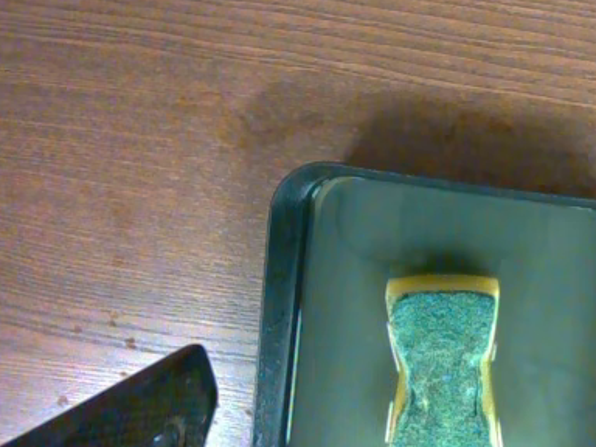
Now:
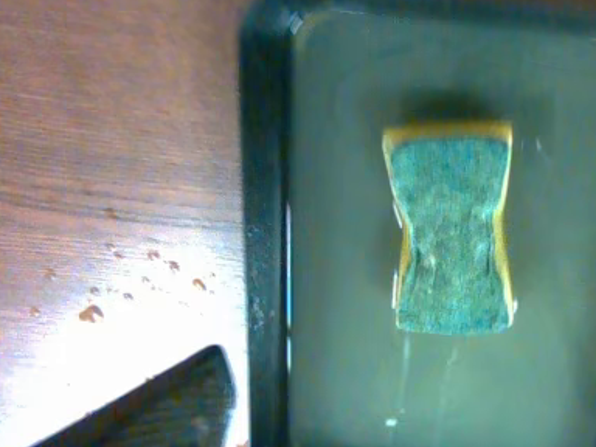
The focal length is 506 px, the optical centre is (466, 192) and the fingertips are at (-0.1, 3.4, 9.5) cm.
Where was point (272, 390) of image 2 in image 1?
out of view
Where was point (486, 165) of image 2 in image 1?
[476, 316]
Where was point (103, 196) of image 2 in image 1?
[126, 327]
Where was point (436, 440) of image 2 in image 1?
out of view
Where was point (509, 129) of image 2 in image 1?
[496, 285]
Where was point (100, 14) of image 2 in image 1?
[150, 171]
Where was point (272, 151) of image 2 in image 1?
[288, 298]
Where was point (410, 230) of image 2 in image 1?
[406, 373]
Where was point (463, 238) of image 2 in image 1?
[454, 382]
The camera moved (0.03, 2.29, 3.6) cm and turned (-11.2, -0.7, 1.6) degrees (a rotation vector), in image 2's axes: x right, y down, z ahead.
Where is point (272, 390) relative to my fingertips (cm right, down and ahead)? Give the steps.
In image 1: out of view, so can't triangulate
Estimated depth: about 25.4 cm
Right of the camera = (x - centre x) * depth / focal length = (272 - 466) * 25.4 / 506 = -9.7 cm
Down from the camera = (y - centre y) * depth / focal length = (390 - 192) * 25.4 / 506 = 9.9 cm
Offset = (right, down, depth) - fingertips = (-9.7, 9.9, 25.4) - (-0.1, 3.4, 9.5) = (-9.6, 6.5, 15.9) cm
Would closing now pinch that exact spot? no
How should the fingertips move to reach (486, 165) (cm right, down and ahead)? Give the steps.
In image 1: (476, 316)
Lens distortion: small
Without the rotation = (476, 316) rotated by (11.2, 0.7, -1.6) degrees = (484, 214)
Parallax in y = 214 - 165 = 49 px
Pixels from centre = 214 - 192 = 22 px
Depth = (focal length * move down - pixels from centre * move ahead) / parallax = (506 * 2.29 - 22 * 3.6) / 49 = (1158.74 - 79.2) / 49 = 1079.54 / 49 = 22.0 cm
Right of the camera = (x - centre x) * depth / focal length = (486 - 466) * 22.0 / 506 = 0.9 cm
Down from the camera = (y - centre y) * depth / focal length = (165 - 192) * 22.0 / 506 = -1.2 cm
Offset = (right, down, depth) - fingertips = (0.9, -1.2, 22.0) - (-0.1, 3.4, 9.5) = (1.0, -4.6, 12.5) cm
Would closing now pinch that exact spot? no
